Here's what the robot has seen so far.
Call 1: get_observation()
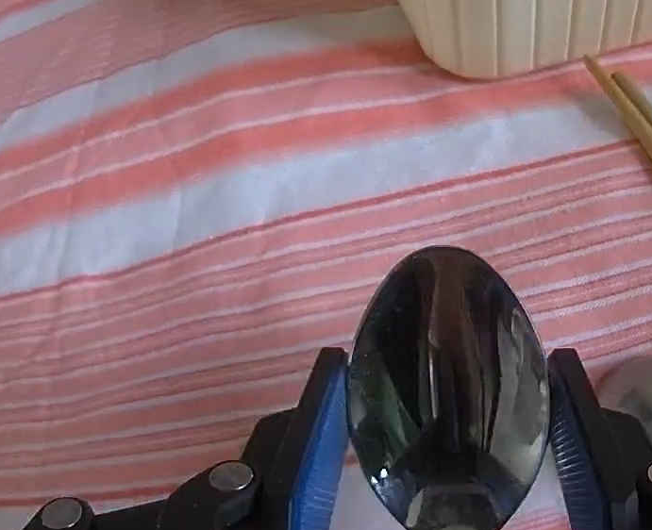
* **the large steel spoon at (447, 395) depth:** 92 millimeters
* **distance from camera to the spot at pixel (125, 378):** 185 millimeters
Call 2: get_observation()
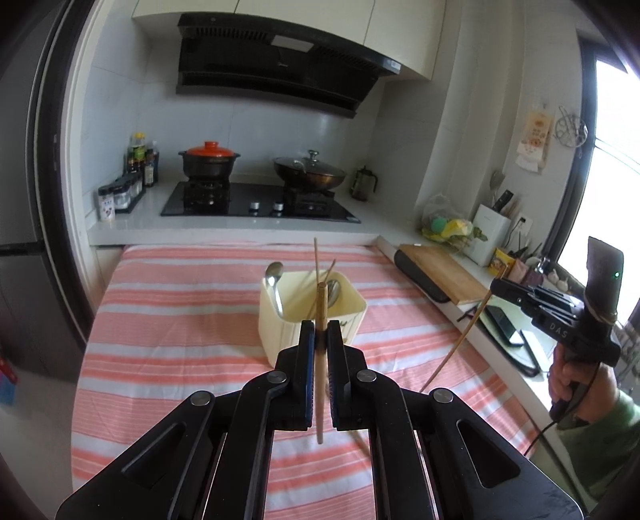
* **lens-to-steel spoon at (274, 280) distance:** 425 millimeters
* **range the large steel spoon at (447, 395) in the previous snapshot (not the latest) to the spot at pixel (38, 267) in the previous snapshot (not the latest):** 187 millimeters
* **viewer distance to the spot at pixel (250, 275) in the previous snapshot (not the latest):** 192 millimeters
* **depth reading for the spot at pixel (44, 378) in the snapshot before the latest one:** 193 millimeters
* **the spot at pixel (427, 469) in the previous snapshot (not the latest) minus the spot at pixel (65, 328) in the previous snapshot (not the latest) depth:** -114 millimeters
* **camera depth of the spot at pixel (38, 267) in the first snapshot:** 217 millimeters
